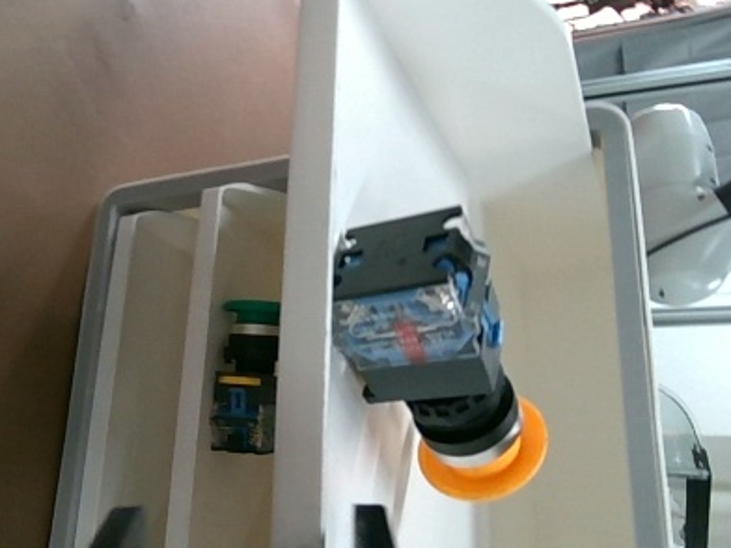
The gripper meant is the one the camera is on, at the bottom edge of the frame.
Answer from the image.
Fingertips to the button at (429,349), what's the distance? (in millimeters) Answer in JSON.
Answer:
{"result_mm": 63}
